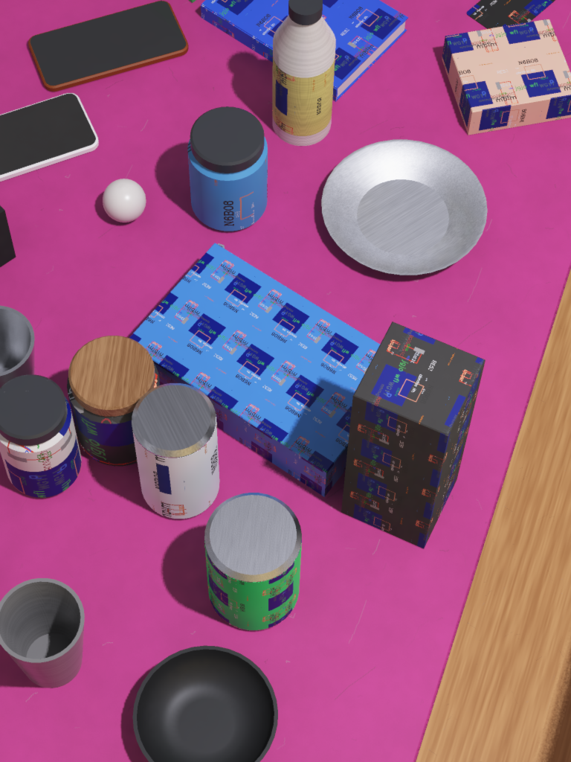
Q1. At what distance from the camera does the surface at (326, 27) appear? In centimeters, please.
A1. About 144 centimeters

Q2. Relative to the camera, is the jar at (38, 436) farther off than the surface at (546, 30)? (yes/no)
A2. No

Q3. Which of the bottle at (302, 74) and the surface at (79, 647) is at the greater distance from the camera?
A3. The bottle at (302, 74)

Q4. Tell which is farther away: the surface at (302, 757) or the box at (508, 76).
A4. The box at (508, 76)

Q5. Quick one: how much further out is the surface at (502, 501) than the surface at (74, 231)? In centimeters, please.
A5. About 58 centimeters

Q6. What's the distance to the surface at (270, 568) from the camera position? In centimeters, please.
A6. About 121 centimeters

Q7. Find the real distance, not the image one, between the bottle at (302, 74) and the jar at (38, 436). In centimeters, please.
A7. About 42 centimeters

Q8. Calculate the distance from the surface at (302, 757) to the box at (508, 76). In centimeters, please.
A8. About 68 centimeters

